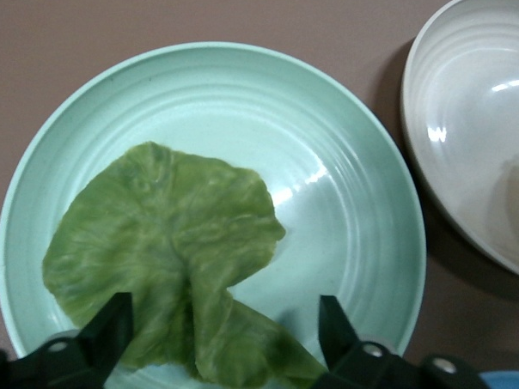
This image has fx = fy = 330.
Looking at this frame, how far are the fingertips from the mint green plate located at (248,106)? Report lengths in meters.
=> 0.115 metres
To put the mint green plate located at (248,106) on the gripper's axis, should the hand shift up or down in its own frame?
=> up
